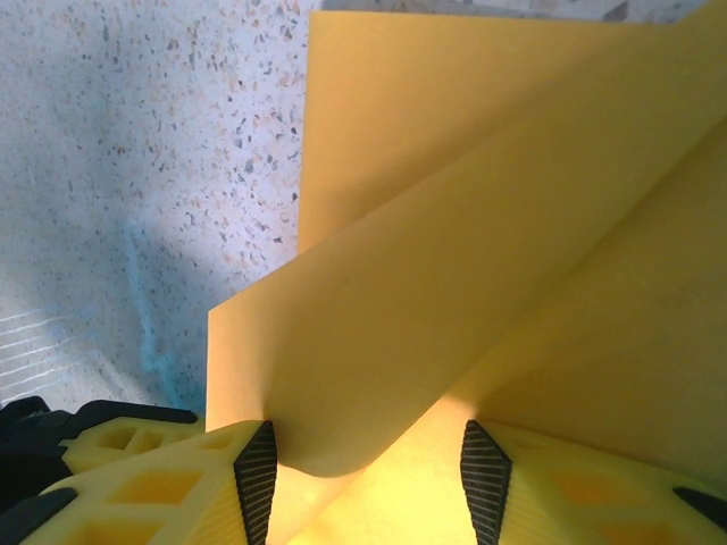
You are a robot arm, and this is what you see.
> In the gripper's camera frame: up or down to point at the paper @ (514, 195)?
Up, in the image.
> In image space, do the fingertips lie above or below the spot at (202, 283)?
The fingertips appear below the spot at (202, 283) in the photo.
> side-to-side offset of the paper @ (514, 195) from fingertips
Around 20 mm right.
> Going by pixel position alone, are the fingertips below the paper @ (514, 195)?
Yes.
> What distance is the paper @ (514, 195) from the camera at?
About 64 mm from the camera.
